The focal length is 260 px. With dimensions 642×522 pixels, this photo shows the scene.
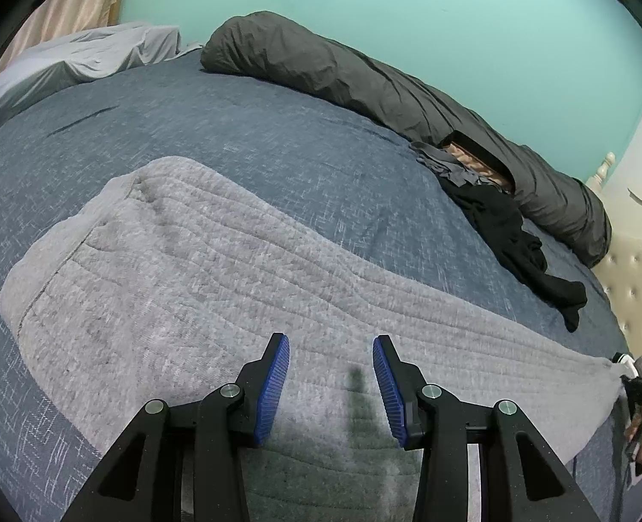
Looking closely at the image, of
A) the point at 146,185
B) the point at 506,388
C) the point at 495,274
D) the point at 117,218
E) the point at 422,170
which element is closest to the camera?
the point at 117,218

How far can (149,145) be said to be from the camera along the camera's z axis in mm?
274

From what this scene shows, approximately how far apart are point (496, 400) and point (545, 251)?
2.305 ft

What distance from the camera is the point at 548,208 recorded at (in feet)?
2.207

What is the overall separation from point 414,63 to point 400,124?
39.3cm

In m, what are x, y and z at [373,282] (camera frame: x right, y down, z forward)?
(0.042, 0.017, 0.203)

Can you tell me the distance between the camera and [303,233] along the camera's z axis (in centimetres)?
18.3

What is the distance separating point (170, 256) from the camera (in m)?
0.140

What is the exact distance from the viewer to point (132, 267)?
12.3 cm

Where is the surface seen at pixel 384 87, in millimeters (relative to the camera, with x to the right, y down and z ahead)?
(181, -517, 639)

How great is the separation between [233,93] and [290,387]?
2.097 feet

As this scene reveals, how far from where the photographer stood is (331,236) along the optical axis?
0.873ft

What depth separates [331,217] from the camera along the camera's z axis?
290 millimetres

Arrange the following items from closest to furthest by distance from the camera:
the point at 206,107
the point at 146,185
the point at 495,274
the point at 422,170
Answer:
the point at 146,185 < the point at 495,274 < the point at 206,107 < the point at 422,170

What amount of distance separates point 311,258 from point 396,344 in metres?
0.089

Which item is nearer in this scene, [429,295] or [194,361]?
[194,361]

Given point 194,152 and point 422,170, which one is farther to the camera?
point 422,170

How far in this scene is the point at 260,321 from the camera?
0.146 metres

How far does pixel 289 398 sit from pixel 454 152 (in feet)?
2.494

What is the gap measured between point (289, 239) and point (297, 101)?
1.889 feet

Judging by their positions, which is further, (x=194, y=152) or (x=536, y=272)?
(x=536, y=272)

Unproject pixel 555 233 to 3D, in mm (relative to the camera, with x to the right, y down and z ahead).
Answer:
(914, -120, 720)

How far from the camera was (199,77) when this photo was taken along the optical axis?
0.555 metres
